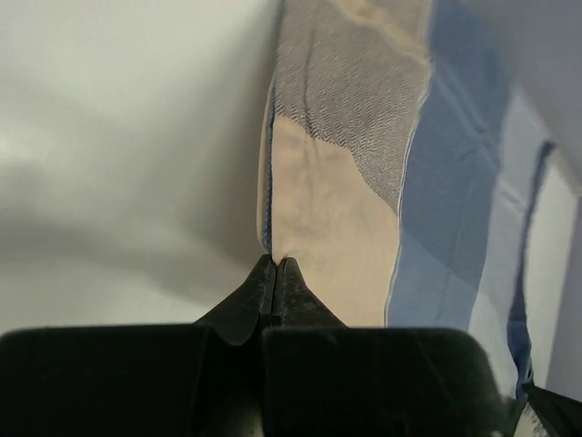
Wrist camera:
The distance from the camera to the spot at pixel [251, 262] is 9.1 inches.
Looking through the camera, the spot at pixel [75, 186] is about 6.7 inches away.
The distance from the camera to the spot at pixel [344, 194] is 10.3 inches.
Measured from the camera, the spot at pixel [156, 268] is 7.7 inches away.
